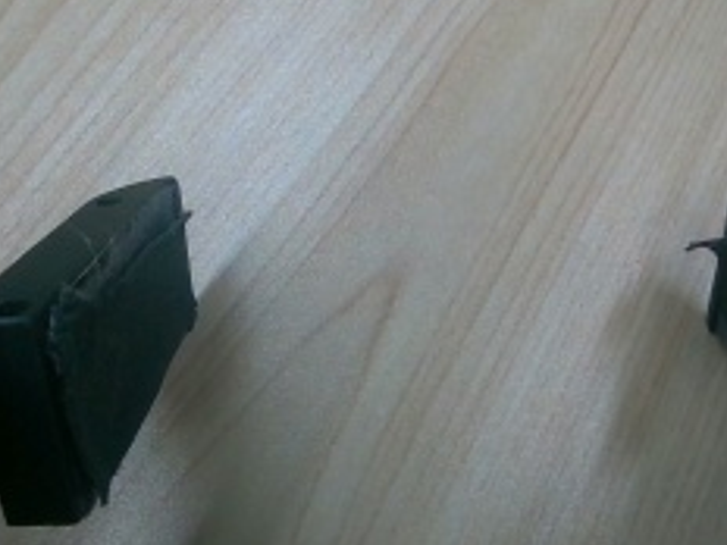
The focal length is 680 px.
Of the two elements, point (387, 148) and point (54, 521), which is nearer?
point (54, 521)

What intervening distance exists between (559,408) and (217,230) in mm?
59

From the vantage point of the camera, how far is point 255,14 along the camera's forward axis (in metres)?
0.125

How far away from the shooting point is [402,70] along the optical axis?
11.9cm

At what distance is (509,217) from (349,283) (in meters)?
0.028

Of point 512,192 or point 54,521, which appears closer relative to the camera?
point 54,521

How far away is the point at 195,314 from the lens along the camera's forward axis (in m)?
0.104

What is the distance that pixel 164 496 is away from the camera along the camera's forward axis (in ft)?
0.313

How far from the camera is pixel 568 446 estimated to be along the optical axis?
0.313ft

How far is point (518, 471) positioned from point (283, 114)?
6.8 cm

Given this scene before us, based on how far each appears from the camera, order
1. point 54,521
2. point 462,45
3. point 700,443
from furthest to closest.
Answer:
point 462,45
point 700,443
point 54,521

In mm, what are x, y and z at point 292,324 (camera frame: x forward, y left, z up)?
(103, 10, -8)

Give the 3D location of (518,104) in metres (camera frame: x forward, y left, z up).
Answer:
(0.115, -0.027, 0.029)

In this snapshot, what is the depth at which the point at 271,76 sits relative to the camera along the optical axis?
0.119 metres

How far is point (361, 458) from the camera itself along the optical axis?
96mm

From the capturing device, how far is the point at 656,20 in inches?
4.76

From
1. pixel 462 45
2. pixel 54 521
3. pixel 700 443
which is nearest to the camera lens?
pixel 54 521

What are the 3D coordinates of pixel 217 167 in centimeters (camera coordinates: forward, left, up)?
(11.3, 2.4, 1.7)

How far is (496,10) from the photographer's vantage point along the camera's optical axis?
0.403ft

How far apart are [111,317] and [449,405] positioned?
0.048 metres

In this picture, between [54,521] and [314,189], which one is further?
[314,189]

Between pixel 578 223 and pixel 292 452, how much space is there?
0.056 metres

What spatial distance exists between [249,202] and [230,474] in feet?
0.137
